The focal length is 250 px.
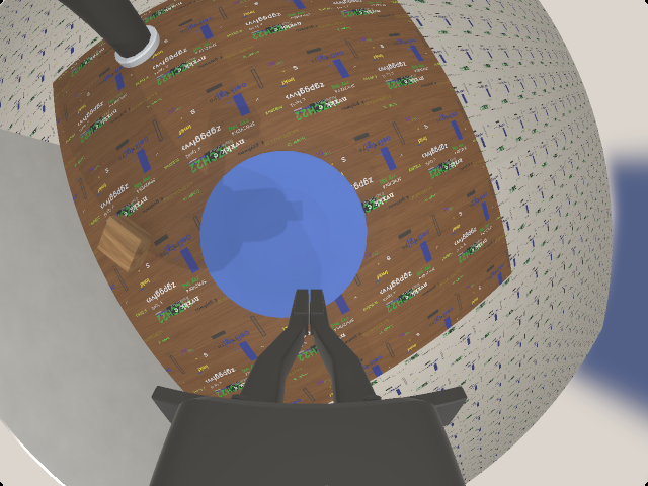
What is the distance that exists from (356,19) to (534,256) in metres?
2.038

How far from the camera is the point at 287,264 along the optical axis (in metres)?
0.378

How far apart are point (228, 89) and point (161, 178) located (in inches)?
6.89

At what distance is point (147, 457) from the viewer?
0.297 metres

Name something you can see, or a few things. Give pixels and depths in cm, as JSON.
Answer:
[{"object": "plate", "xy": [282, 231], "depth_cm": 37.0}, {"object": "block", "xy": [125, 242], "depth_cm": 28.0}]

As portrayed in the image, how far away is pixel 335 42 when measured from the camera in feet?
1.138

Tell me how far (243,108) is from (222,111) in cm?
3.4

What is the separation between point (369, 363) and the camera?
1.442ft

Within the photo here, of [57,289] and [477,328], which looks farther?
[477,328]

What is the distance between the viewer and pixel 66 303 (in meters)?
0.324

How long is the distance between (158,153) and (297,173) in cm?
22.7

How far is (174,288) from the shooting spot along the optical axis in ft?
1.142

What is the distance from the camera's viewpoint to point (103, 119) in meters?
0.279

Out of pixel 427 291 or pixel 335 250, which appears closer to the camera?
pixel 335 250

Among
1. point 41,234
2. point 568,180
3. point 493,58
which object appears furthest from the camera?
point 568,180

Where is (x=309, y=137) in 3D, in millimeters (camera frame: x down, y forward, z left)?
(-164, 363, 23)

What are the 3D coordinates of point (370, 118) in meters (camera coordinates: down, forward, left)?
(-0.207, 0.379, -0.077)

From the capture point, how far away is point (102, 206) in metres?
0.302
